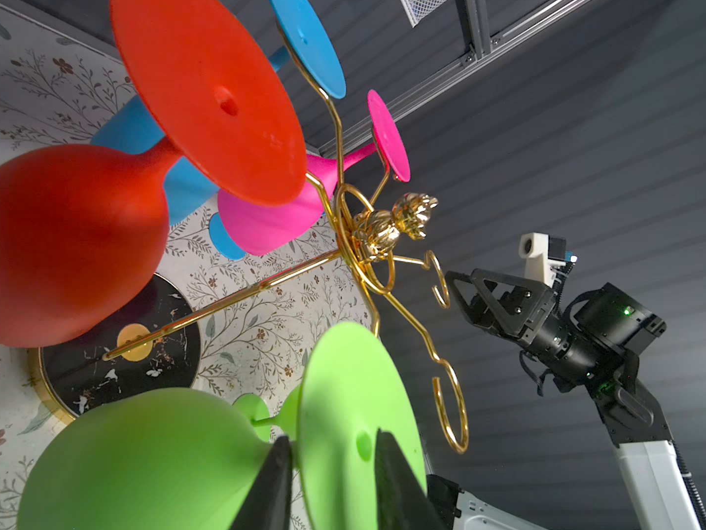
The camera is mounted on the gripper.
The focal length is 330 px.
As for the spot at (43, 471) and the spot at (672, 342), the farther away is the spot at (672, 342).
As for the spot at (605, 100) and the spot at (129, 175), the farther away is the spot at (605, 100).
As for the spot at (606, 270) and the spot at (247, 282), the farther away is the spot at (606, 270).
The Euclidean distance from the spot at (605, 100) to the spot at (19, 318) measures ninety-three centimetres.
